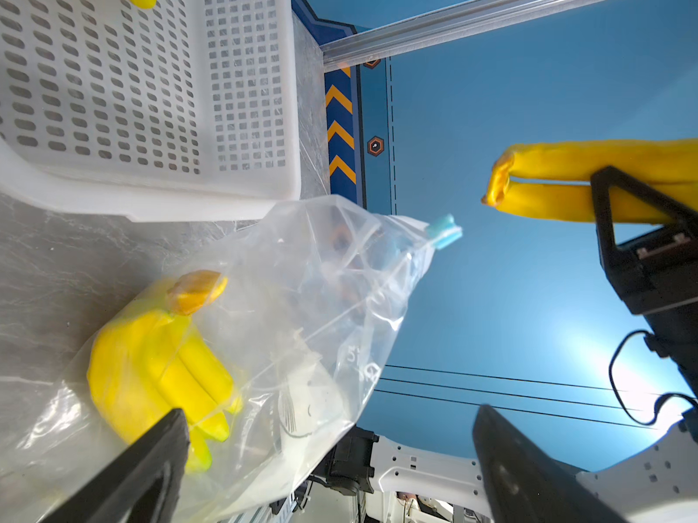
Looking at this photo, what's the depth of the spot at pixel (287, 97), in metres? No need to be exact. Digits only. -> 0.32
Looking at this photo, what's the depth of the spot at pixel (21, 302), in metres? No need to be exact. Digits only. -> 0.18
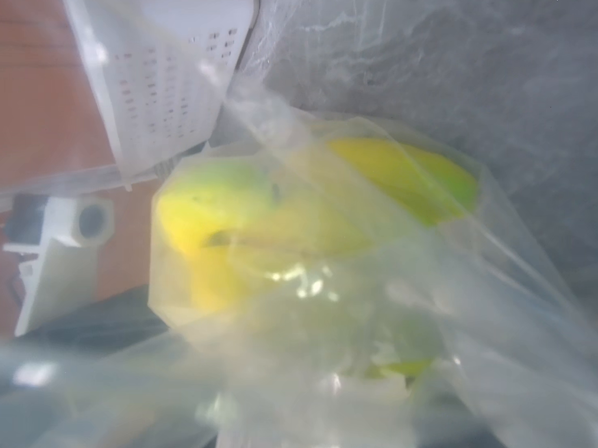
Looking at this photo, what's the depth of the spot at pixel (364, 17), in metres? No need to be exact. Digits only. -> 0.12
Looking at this photo, what's the depth of the spot at pixel (460, 105), in metres? No need to be exact. Digits only. -> 0.10
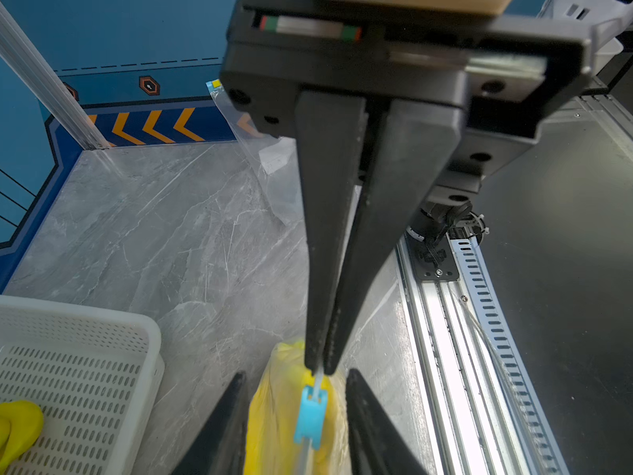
Looking at this photo, what's the depth of the spot at pixel (67, 321), in metres? No need to be exact. Digits only. -> 0.34
Looking at this photo, what's the depth of the spot at pixel (482, 28), in metres? No need to be exact. Digits only. -> 0.08
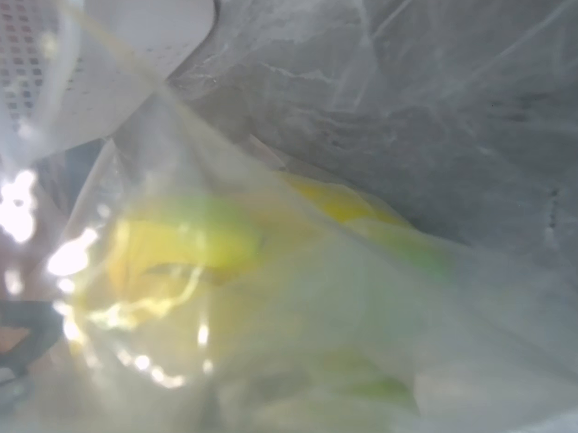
Looking at this photo, what's the depth of the spot at pixel (419, 230), in metres? No need to be exact. Digits only. -> 0.15
Looking at this photo, what's the depth of the spot at pixel (572, 220), in metres? No need to be exact. Digits only. -> 0.13
